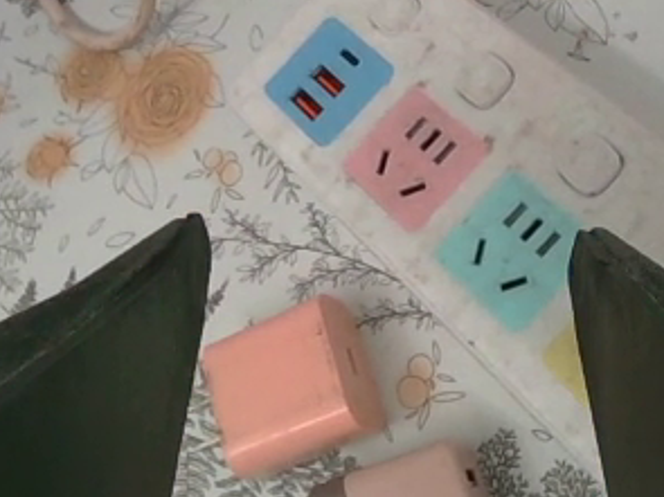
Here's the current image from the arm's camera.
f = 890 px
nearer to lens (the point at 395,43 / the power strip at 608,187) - the power strip at 608,187
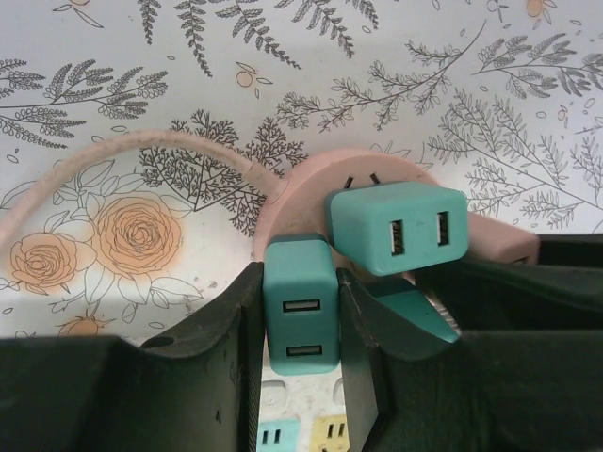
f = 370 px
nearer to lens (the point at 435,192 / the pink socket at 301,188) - the point at 435,192
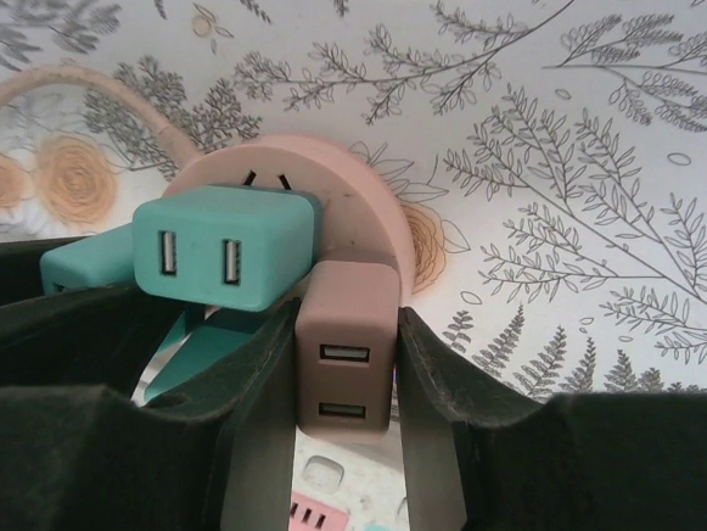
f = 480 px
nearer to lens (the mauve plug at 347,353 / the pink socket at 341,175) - the mauve plug
